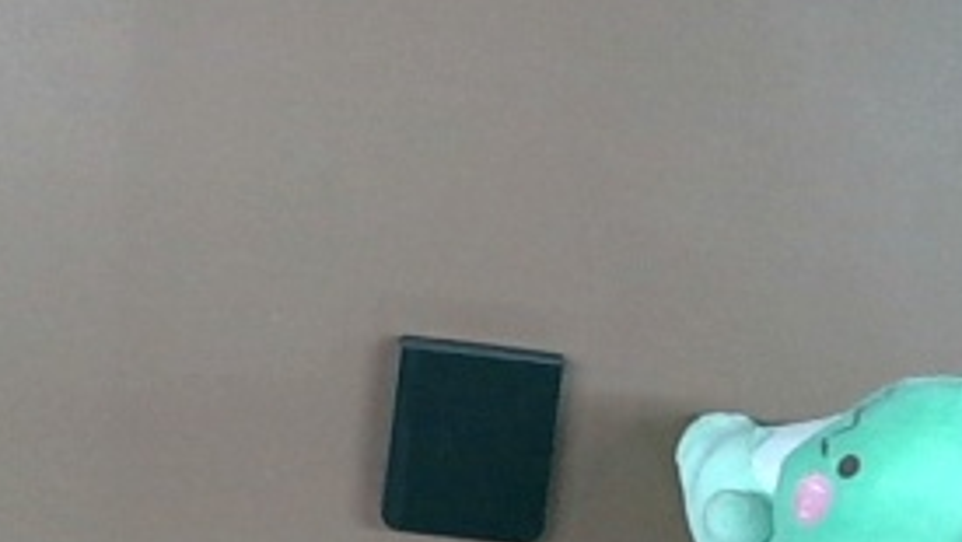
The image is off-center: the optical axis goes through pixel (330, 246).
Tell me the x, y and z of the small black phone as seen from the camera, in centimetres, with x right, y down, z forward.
(6.1, 8.4, 59.5)
